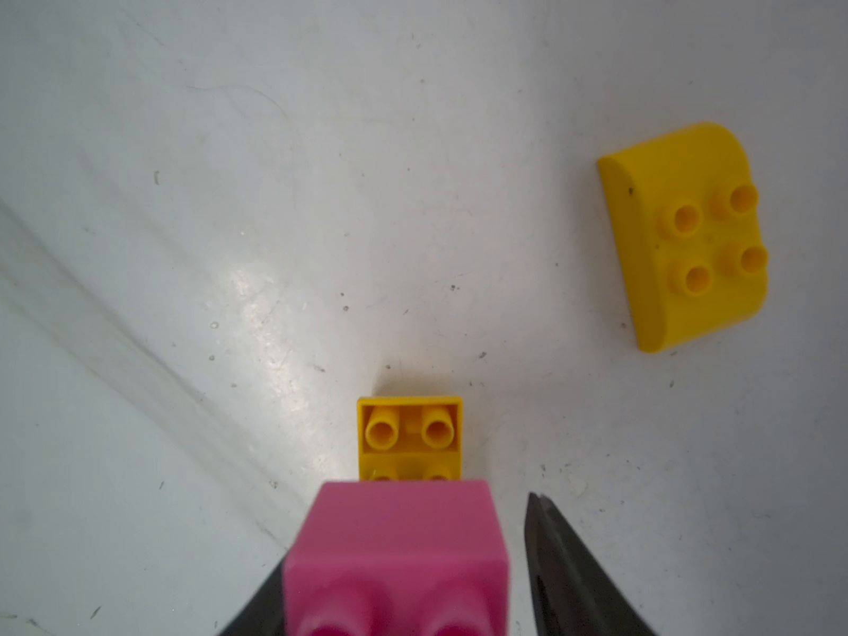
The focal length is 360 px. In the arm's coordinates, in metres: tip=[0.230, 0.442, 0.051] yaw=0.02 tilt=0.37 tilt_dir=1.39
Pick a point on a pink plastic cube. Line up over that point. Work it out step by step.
Pink plastic cube: pixel (398, 562)
Where the gripper would land: (429, 460)
Gap right in the picture ~ -0.010 m
Gap up in the picture ~ 0.024 m, ignoring height (the point only appears below the landing spot because of the viewpoint)
Picture right, in the arm's axes = (cos(yaw), sin(yaw)) = (cos(0.02), sin(0.02)) = (1.000, 0.020)
Picture up, in the arm's axes = (-sin(yaw), cos(yaw)) = (-0.020, 1.000)
Move = gap right * picture right + gap up * picture up = -0.010 * (1.000, 0.020) + 0.024 * (-0.020, 1.000) = (-0.010, 0.024) m
Target = tip + move = (0.230, 0.442) + (-0.010, 0.024) = (0.220, 0.466) m
Length of the move = sqrt((-0.010)**2 + 0.024**2) = 0.026 m
Lined up to begin with (within 0.02 m)? 0.026 >= 0.02, so no
